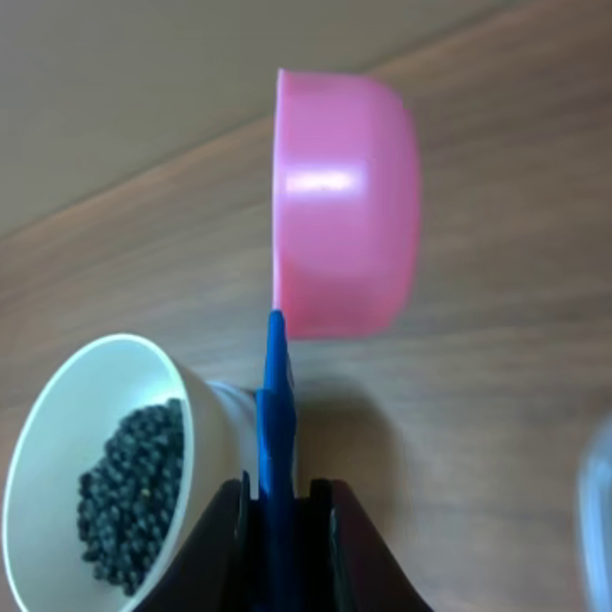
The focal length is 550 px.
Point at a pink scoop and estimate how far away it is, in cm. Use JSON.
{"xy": [345, 187], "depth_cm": 12.7}
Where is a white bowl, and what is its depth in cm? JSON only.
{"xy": [118, 376], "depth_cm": 37.1}
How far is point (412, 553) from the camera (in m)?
0.293
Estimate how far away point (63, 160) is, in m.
0.590
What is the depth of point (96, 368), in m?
0.365
